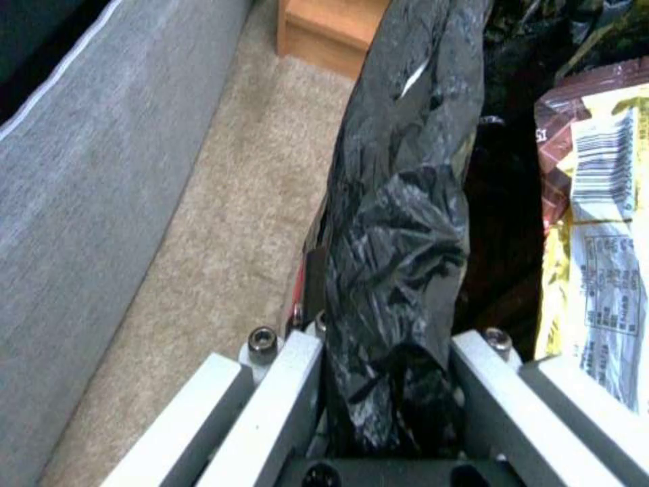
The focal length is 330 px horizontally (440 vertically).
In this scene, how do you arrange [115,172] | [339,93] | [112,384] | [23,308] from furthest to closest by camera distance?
1. [339,93]
2. [112,384]
3. [115,172]
4. [23,308]

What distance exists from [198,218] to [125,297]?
120 millimetres

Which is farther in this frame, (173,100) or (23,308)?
(173,100)

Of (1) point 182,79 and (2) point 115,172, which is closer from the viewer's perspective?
(2) point 115,172

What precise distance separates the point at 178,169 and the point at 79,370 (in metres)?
0.199

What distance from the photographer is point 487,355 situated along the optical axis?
0.278ft

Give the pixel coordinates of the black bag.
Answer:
(393, 270)

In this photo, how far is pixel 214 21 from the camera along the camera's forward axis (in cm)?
46.4

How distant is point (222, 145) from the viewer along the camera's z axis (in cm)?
50.9

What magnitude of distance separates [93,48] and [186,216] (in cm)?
19.0

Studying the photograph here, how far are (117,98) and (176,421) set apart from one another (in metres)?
0.280

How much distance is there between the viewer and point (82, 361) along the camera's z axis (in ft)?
1.034

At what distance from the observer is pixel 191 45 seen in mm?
395

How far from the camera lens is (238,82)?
57.5 cm

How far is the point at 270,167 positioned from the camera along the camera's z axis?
19.96 inches

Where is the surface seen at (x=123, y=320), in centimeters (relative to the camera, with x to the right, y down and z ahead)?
(-22.8, 6.9, 37.4)

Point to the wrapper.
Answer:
(602,223)

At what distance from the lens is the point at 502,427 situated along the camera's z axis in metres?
0.071

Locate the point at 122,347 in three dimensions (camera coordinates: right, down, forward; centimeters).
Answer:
(-22.3, 8.9, 36.3)
